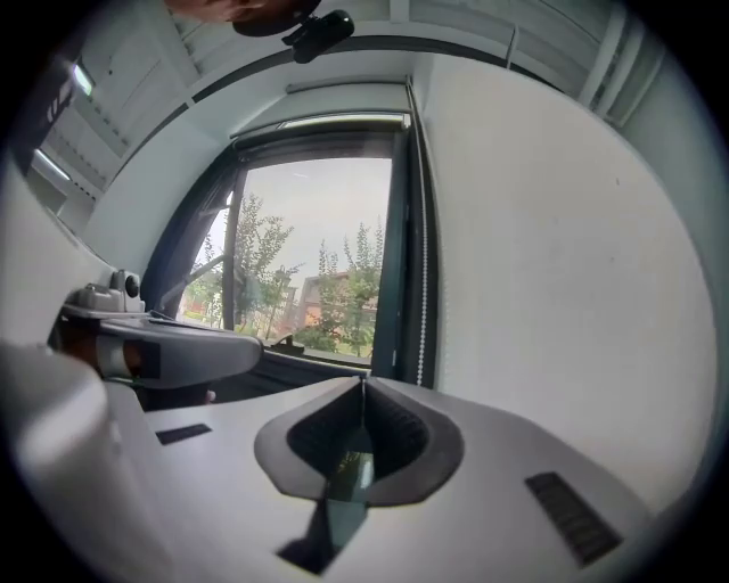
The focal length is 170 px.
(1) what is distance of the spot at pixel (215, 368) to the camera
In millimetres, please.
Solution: 78 mm
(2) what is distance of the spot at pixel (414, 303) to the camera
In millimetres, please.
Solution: 239 mm
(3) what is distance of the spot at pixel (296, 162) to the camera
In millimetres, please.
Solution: 565 mm
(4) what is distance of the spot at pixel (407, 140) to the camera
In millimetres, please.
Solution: 420 mm
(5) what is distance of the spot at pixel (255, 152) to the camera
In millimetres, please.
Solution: 511 mm
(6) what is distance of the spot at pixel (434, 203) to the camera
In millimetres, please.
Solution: 283 mm
